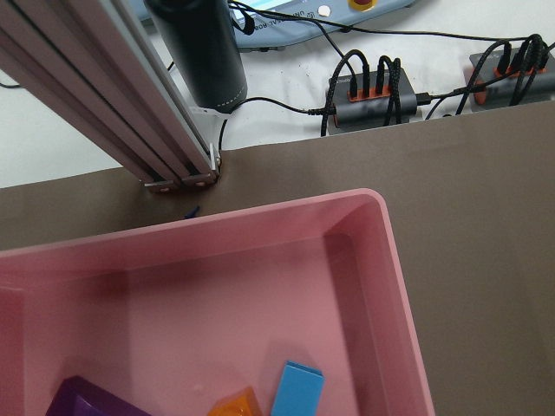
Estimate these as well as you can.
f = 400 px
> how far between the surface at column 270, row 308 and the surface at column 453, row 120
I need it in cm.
24.5
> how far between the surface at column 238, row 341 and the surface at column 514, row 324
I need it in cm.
23.1
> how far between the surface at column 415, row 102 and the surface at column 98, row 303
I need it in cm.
39.6
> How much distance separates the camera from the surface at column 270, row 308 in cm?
34.6
